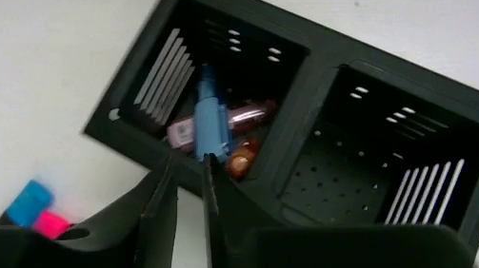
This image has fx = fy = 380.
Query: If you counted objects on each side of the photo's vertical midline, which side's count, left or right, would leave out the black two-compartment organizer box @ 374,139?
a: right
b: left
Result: b: left
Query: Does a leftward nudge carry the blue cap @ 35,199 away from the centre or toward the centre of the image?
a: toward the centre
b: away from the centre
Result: b: away from the centre
